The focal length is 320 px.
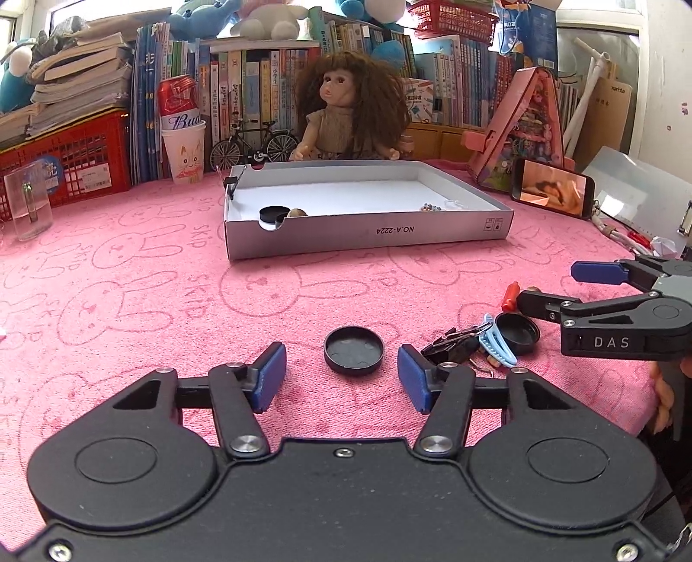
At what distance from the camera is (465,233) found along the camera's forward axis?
319mm

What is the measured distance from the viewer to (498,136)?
1.574 ft

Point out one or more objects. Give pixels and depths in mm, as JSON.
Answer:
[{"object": "open white box", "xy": [367, 236], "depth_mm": 286}, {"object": "black binder clip", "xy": [449, 344], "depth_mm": 173}, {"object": "light blue clip", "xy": [499, 342], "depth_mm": 180}, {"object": "black round lid", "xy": [353, 350], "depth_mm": 179}]

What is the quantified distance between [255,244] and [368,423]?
17.3 centimetres

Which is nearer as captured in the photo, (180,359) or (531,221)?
(180,359)

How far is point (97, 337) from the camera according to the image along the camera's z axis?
16.9 cm

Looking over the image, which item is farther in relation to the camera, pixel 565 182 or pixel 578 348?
pixel 565 182

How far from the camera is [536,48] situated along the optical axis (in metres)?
0.589

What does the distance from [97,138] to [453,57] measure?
2.453 ft

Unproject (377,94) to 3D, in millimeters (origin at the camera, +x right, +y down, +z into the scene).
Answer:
(53, -285, 461)

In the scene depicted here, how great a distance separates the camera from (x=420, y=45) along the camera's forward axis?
2.105 ft

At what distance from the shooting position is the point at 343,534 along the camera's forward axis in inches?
1.47

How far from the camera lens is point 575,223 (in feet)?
1.424

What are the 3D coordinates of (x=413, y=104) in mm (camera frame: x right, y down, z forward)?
(145, -355, 605)

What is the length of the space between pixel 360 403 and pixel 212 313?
0.116m

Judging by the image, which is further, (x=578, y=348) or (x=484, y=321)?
(x=484, y=321)

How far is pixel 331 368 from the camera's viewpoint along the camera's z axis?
0.170 metres

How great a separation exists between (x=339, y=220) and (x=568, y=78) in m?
0.917
